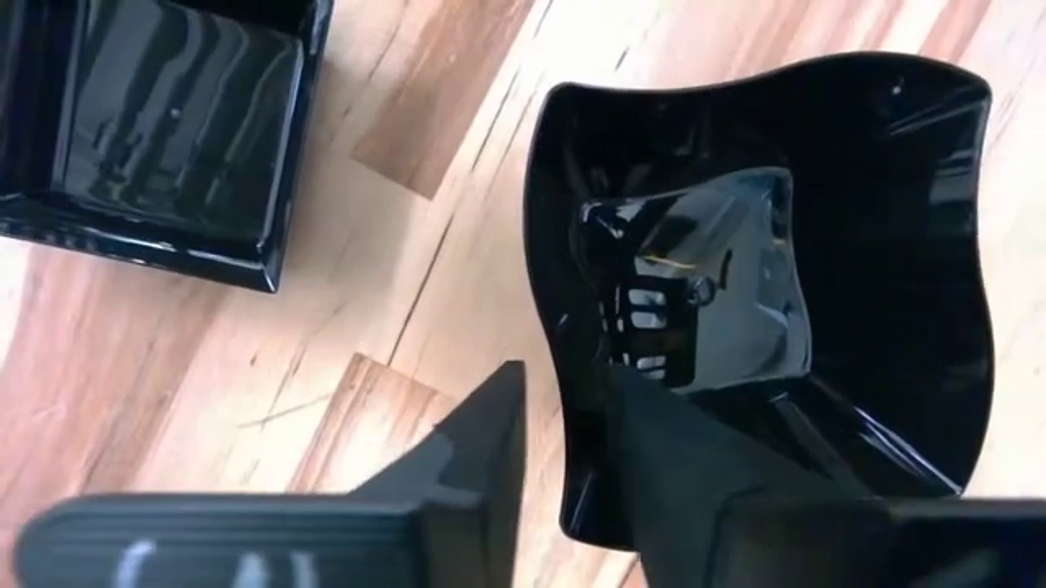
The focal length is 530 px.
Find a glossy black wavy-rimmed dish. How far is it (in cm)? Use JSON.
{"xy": [754, 260], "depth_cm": 12.5}
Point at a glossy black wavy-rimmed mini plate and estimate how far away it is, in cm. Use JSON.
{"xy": [157, 89], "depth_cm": 11.4}
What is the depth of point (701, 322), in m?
0.125
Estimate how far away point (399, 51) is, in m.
0.122
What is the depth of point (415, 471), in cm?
6.2
